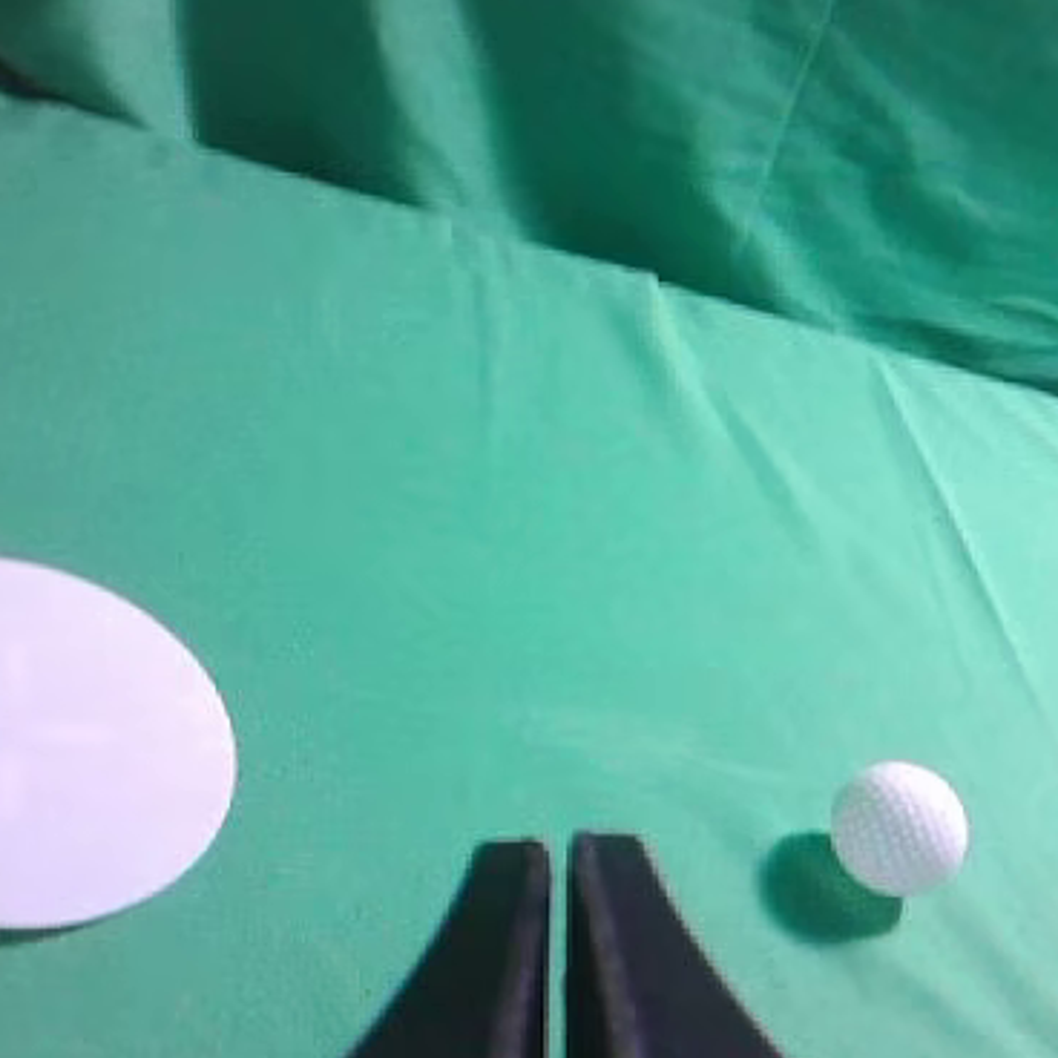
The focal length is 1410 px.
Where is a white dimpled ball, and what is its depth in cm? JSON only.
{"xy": [898, 815], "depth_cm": 41.3}
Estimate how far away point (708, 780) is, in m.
0.451
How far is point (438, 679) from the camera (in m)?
0.445
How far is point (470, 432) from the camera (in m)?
0.567
